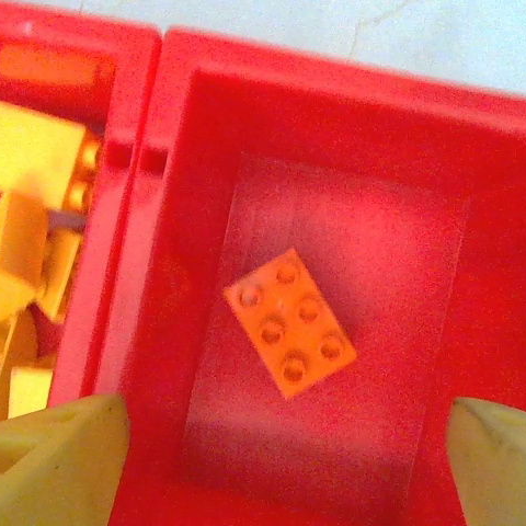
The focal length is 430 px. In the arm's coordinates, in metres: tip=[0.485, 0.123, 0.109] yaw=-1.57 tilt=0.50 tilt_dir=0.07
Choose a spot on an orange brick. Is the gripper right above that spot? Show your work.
Orange brick: at (290, 320)
Spot straight below the gripper: (293, 365)
Offset right in the image ≈ -0.001 m
Offset up in the image ≈ 0.016 m
Image right, in the arm's axes = (cos(yaw), sin(yaw)) = (cos(-1.57), sin(-1.57)) = (0.001, -1.000)
Image up, in the arm's axes = (-sin(yaw), cos(yaw)) = (1.000, 0.001)
Move = offset right × image right + offset up × image up = -0.001 × (0.001, -1.000) + 0.016 × (1.000, 0.001) = (0.016, 0.001) m
New position = tip + move = (0.485, 0.123) + (0.016, 0.001) = (0.501, 0.124) m
Distance to move = √(0.016² + 0.001²) = 0.016 m
Lined up (within 0.02 m)? 0.016 < 0.02, so yes
